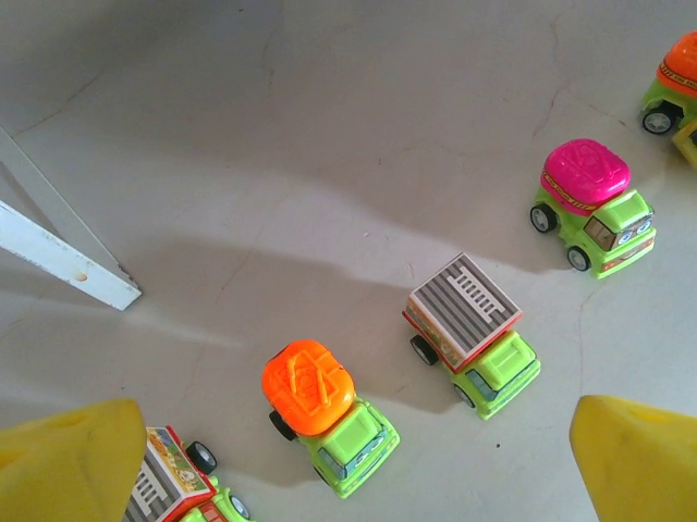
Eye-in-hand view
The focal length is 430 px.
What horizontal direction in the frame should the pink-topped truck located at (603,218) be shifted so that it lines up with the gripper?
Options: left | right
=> left
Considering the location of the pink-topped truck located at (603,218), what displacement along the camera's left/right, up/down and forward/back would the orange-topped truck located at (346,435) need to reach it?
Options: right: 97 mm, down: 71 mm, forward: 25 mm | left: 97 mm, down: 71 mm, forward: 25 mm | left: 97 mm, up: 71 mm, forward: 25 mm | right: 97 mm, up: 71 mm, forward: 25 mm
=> right: 97 mm, up: 71 mm, forward: 25 mm
